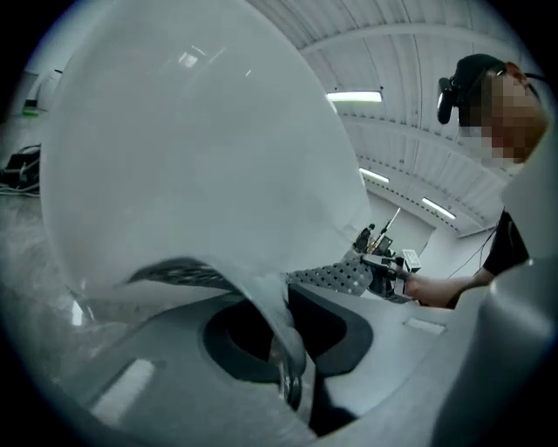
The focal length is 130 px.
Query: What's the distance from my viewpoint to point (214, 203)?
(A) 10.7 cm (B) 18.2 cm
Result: (B)
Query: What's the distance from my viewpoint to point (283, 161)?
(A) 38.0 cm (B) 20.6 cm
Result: (B)
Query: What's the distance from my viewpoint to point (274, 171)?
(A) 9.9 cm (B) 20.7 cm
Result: (B)
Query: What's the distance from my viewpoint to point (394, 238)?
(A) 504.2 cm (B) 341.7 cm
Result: (B)
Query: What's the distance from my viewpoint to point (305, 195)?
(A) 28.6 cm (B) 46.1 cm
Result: (A)
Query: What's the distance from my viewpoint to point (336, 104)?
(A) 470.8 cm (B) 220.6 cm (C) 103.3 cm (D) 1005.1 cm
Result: (B)
